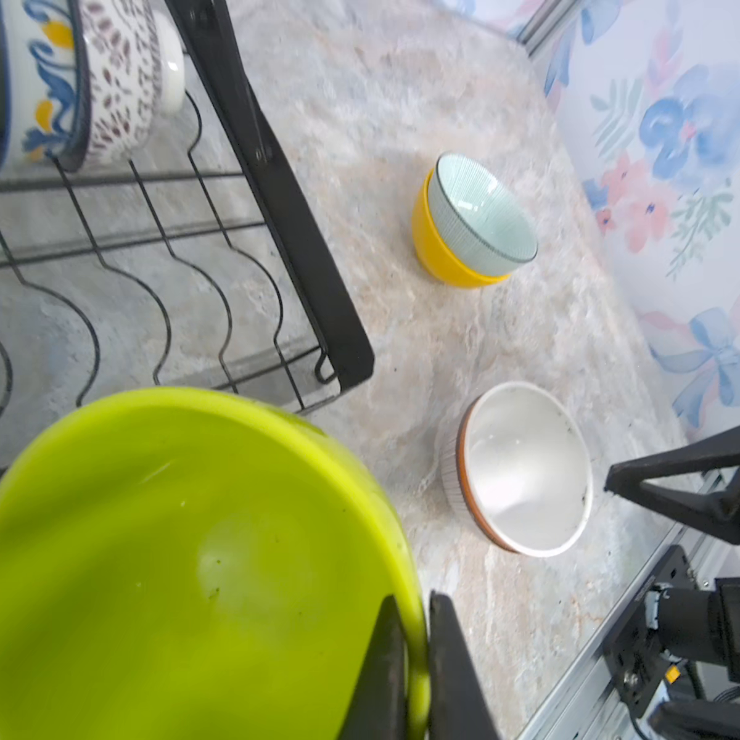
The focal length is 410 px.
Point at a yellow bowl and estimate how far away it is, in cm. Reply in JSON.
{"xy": [436, 258], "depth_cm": 34.5}
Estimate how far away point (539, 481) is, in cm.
33.3
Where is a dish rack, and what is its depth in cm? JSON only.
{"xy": [38, 291], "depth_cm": 21.6}
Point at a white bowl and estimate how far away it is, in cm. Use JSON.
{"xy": [515, 460], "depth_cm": 34.2}
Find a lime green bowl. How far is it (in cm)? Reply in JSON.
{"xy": [190, 559], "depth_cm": 13.1}
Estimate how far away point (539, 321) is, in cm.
47.3
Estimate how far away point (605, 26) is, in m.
0.604
